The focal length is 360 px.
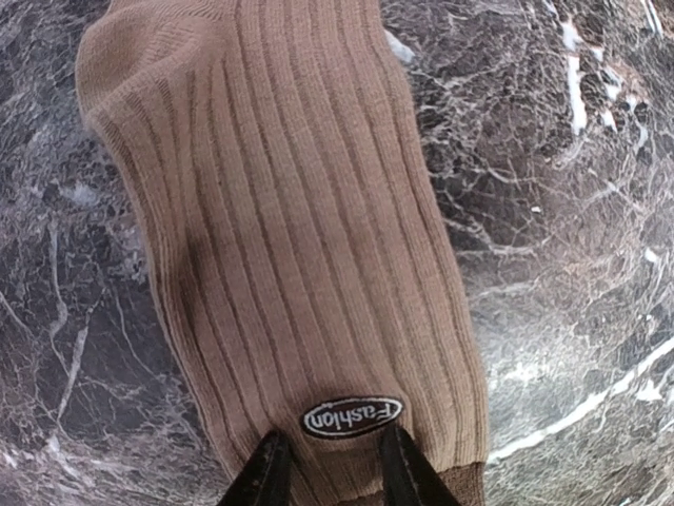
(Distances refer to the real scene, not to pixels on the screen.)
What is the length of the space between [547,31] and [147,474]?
0.195 metres

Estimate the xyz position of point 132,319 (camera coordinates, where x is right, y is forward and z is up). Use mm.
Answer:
(-56, 92, -19)

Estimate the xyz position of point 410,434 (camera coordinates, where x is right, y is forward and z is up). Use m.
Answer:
(0.023, 0.091, -0.050)

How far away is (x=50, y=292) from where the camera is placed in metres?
0.092

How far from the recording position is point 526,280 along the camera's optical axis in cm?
9.1

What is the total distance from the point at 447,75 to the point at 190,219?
3.00 inches

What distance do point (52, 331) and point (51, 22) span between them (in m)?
0.107

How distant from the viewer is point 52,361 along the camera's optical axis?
0.310ft

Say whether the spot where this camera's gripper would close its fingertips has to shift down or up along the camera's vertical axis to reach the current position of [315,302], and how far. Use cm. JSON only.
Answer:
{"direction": "up", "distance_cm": 4.2}

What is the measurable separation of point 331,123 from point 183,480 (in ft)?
0.390

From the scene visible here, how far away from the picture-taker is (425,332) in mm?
89

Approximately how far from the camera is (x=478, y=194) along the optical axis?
8.8cm

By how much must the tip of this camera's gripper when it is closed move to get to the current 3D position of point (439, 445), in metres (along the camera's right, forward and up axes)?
(0.030, 0.000, -0.002)

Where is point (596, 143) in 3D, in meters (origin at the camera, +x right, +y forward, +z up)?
(0.082, 0.086, 0.034)

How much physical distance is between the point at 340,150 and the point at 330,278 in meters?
0.031

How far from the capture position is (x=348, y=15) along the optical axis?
0.269ft

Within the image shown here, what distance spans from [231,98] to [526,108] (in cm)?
8.0

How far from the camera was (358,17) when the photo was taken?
8.2cm

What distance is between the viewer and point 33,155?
0.286 ft

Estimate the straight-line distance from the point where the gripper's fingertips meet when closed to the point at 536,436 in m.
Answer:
0.068

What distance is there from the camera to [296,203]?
0.085 m

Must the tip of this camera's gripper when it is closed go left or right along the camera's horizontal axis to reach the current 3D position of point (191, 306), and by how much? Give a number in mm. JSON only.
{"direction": "left", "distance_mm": 38}
